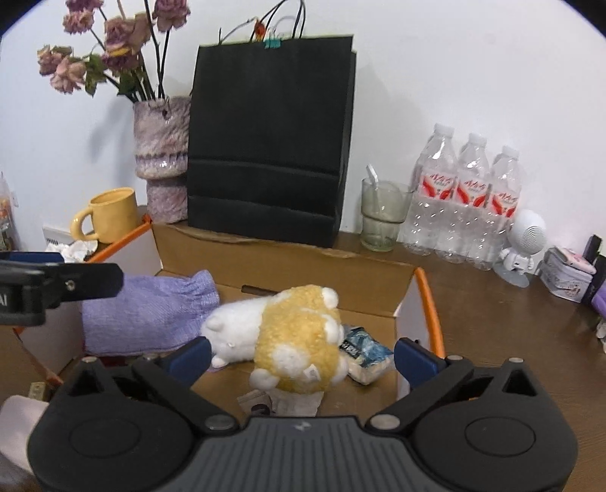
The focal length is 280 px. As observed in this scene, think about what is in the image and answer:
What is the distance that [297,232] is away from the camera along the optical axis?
42.6 centimetres

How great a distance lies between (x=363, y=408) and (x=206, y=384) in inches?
5.34

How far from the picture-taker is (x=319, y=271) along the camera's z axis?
30.3cm

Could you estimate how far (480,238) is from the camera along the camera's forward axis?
42.5cm

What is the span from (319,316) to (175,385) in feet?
0.381

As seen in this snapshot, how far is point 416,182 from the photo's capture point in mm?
424

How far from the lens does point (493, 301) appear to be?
1.186 feet

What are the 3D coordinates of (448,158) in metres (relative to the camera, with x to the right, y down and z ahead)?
(0.231, -0.183, 0.380)

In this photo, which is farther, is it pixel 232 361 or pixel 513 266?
pixel 513 266

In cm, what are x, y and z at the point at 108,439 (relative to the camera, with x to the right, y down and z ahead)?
(-4.1, 3.5, 4.1)

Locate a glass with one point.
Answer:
(383, 215)

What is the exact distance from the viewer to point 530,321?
0.321 m

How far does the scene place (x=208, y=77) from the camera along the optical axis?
34.3 centimetres

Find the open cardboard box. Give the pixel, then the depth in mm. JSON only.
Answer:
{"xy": [287, 260], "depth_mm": 306}

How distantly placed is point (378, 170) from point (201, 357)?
45.0 cm

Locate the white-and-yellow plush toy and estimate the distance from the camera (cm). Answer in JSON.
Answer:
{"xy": [287, 336], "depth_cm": 16.5}

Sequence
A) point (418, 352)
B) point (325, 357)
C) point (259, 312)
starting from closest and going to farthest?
1. point (418, 352)
2. point (325, 357)
3. point (259, 312)

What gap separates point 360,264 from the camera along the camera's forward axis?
28.9 centimetres

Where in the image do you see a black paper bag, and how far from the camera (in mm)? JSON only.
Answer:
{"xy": [271, 139], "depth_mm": 371}

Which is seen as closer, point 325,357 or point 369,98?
point 325,357

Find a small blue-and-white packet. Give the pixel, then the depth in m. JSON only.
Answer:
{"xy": [365, 354], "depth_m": 0.242}

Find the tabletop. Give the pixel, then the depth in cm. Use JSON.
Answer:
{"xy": [492, 314], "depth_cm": 33.4}

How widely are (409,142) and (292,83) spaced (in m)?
0.225
